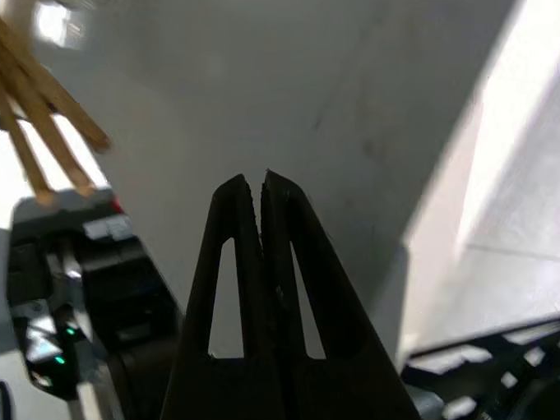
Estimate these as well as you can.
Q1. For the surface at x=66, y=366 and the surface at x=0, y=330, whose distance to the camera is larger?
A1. The surface at x=66, y=366

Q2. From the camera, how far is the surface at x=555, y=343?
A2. 57.5cm

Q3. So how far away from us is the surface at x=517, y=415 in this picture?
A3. 55.1cm

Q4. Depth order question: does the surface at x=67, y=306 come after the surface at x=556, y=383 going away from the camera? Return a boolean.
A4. True

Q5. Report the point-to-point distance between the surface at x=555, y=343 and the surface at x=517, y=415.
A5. 8.4cm

